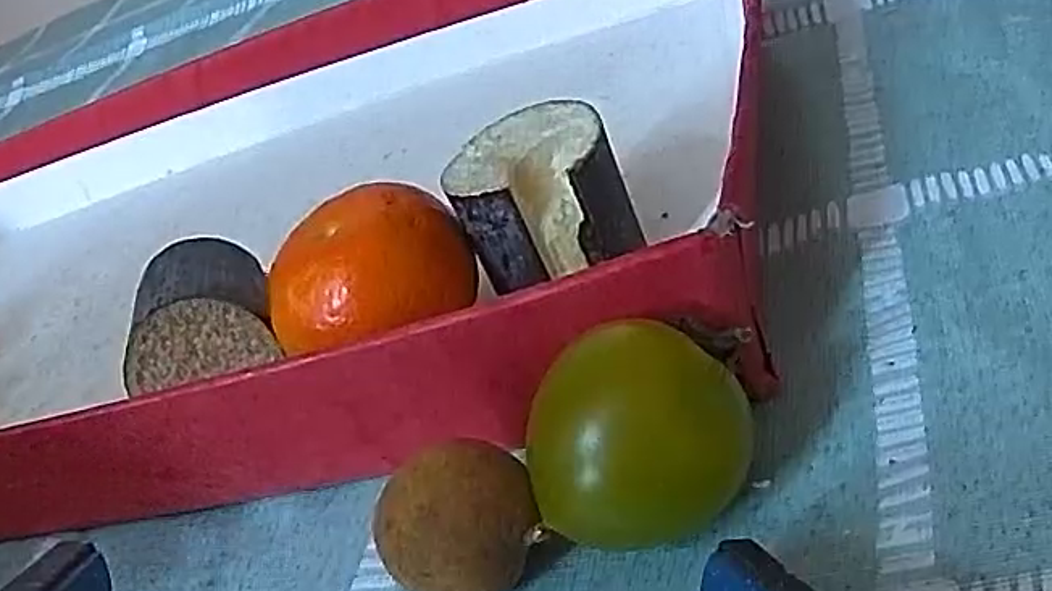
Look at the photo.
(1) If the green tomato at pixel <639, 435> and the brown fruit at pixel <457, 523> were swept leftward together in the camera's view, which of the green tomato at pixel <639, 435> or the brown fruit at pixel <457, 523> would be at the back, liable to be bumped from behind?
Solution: the green tomato
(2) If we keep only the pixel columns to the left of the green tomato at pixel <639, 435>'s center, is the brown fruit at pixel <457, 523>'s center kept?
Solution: yes
